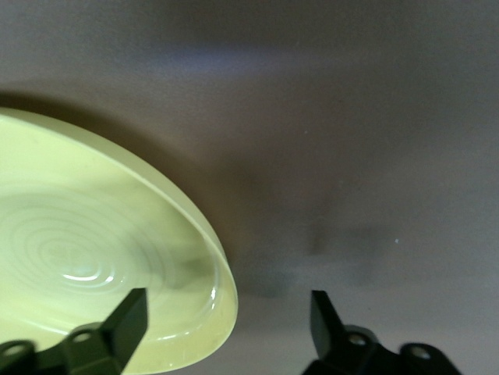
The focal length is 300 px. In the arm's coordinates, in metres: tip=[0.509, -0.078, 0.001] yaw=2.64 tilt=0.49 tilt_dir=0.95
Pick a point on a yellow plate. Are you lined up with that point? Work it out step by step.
Yellow plate: pixel (96, 226)
Going straight down, the gripper lands at: (231, 298)
Error right in the picture: about -0.065 m
Error up in the picture: about 0.045 m
Picture right, in the arm's axes = (cos(yaw), sin(yaw)) = (cos(2.64), sin(2.64)) = (-0.877, 0.481)
Picture up, in the arm's axes = (-sin(yaw), cos(yaw)) = (-0.481, -0.877)
Move = error right * picture right + error up * picture up = -0.065 * (-0.877, 0.481) + 0.045 * (-0.481, -0.877) = (0.035, -0.071) m
Goal = tip + move = (0.509, -0.078) + (0.035, -0.071) = (0.544, -0.149) m
Distance to move = sqrt(0.035^2 + (-0.071)^2) = 0.079 m
Lined up (within 0.02 m)? 0.079 >= 0.02, so no
